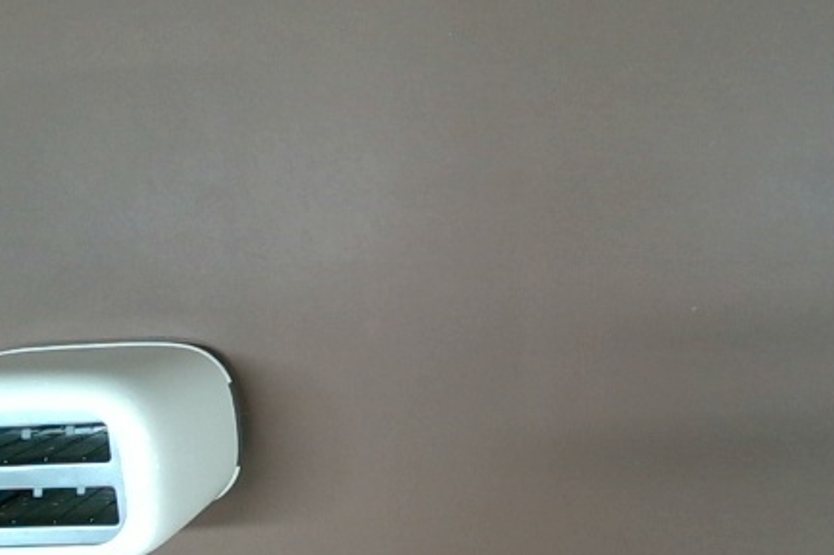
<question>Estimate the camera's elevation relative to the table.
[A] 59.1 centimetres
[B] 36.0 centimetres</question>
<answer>A</answer>
